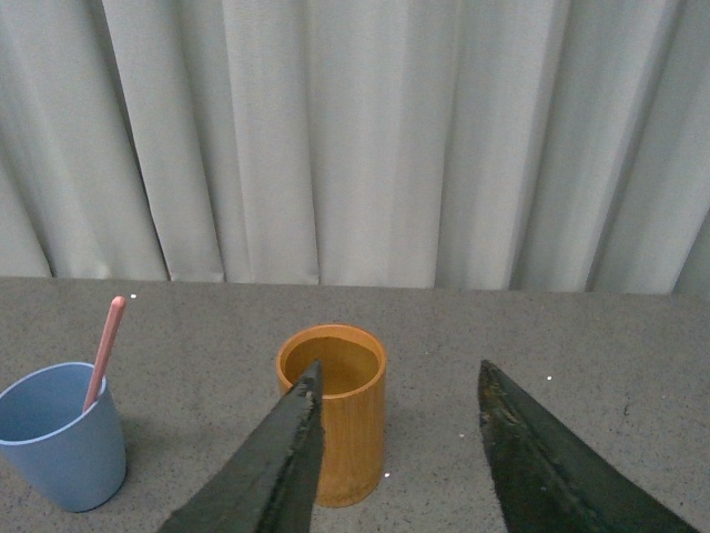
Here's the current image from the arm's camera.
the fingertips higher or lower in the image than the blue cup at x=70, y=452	higher
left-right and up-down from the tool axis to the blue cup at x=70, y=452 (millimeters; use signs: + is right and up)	[-210, -196]
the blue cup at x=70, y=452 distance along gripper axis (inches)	5.0
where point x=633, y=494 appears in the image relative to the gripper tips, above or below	below
